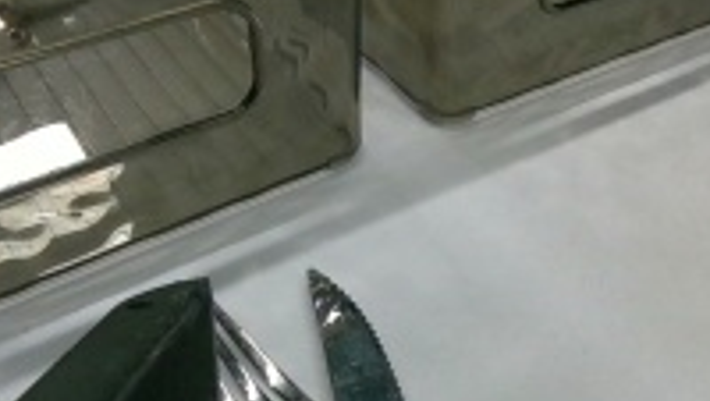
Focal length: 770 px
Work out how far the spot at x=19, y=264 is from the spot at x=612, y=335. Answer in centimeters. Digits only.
14.5
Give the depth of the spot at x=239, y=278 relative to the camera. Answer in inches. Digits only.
7.9
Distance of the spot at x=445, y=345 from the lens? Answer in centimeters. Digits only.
18.4
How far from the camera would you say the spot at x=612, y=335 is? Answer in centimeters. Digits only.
18.5
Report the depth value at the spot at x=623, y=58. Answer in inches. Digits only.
10.9
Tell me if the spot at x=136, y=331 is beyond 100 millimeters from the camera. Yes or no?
no
